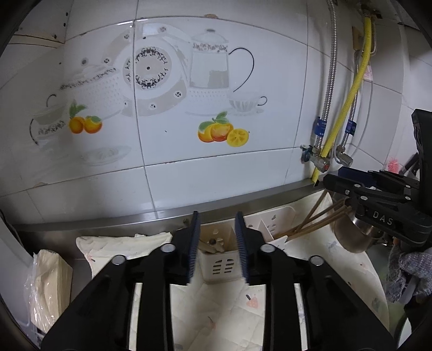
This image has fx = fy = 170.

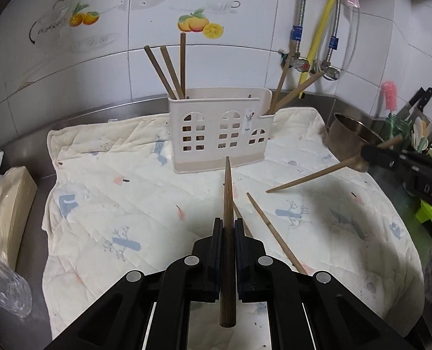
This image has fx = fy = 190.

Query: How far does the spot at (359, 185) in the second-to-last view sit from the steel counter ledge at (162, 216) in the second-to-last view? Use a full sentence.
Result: The estimated distance from the spot at (359, 185) in the second-to-last view to the steel counter ledge at (162, 216) in the second-to-last view is 33.4 centimetres.
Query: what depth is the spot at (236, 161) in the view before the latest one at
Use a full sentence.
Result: The spot at (236, 161) in the view before the latest one appears at a camera distance of 33.6 centimetres.
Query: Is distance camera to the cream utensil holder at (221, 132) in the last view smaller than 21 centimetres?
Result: No.
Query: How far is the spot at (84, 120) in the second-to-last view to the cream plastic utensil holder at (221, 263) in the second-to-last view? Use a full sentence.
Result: The distance separating the spot at (84, 120) in the second-to-last view and the cream plastic utensil holder at (221, 263) in the second-to-last view is roughly 32.6 centimetres.
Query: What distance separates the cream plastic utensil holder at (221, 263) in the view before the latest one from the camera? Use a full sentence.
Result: The estimated depth of the cream plastic utensil holder at (221, 263) in the view before the latest one from the camera is 25.0 centimetres.
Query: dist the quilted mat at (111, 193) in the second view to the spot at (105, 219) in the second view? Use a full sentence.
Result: In the real scene, the quilted mat at (111, 193) in the second view and the spot at (105, 219) in the second view are separated by 5.6 centimetres, point to point.
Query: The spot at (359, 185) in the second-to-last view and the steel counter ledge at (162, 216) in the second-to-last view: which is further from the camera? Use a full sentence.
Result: As for the spot at (359, 185) in the second-to-last view and the steel counter ledge at (162, 216) in the second-to-last view, the farther away is the steel counter ledge at (162, 216) in the second-to-last view.
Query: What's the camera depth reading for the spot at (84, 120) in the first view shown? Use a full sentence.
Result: The spot at (84, 120) in the first view shown lies at roughly 19.1 centimetres from the camera.
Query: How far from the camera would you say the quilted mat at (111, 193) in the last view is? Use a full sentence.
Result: The depth of the quilted mat at (111, 193) in the last view is 29.8 centimetres.
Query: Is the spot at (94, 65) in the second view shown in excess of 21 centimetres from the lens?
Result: Yes.
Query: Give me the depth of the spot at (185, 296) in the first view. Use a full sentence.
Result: Along the camera's viewing axis, the spot at (185, 296) in the first view is 27.3 centimetres out.
